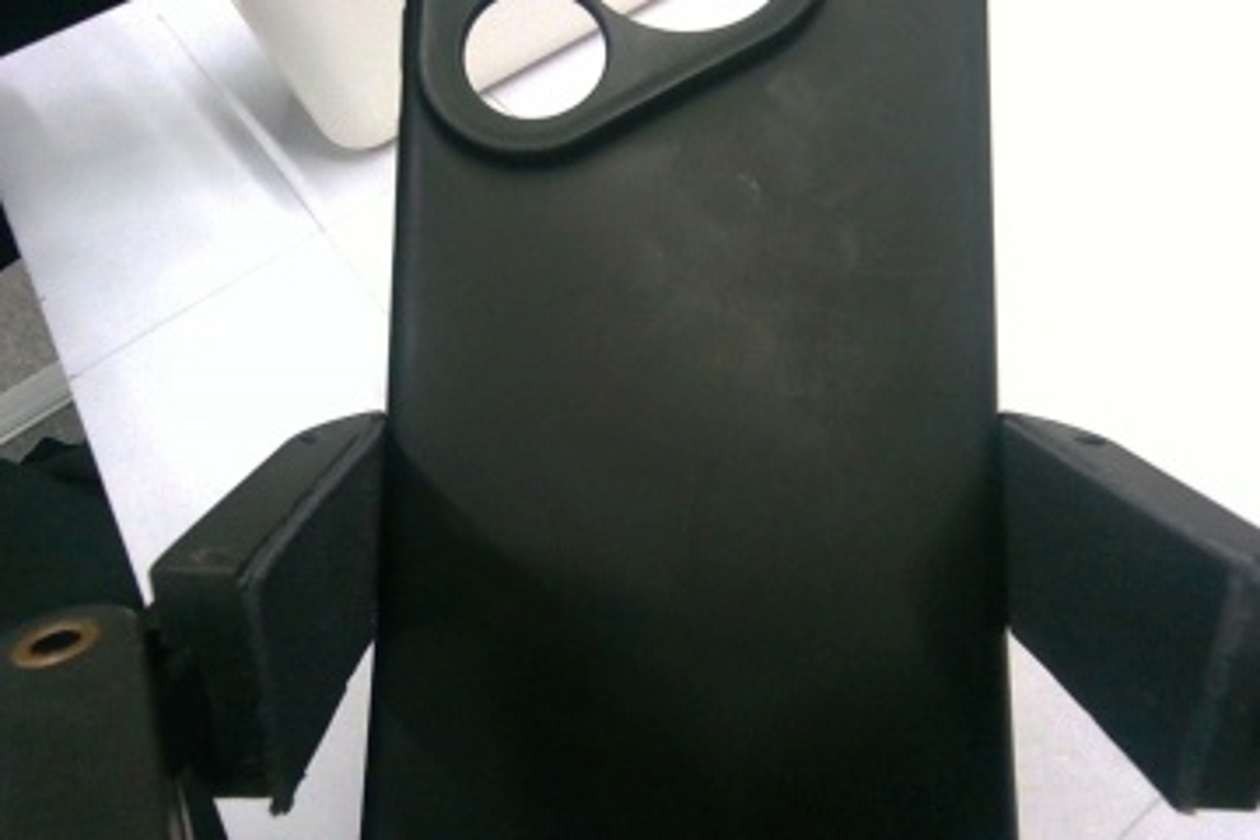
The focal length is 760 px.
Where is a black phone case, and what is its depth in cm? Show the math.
Pixel: (691, 659)
Opposite edges: (390, 420), (995, 420)
Size in pixels = 995 - 390 = 605 px
Actual size ≈ 6.8 cm
Depth = focal length * actual size / size in pixels = 760 * 6.8 / 605 = 8.5 cm
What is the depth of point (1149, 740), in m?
0.067
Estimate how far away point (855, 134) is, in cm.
8.7
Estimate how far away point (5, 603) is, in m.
0.234
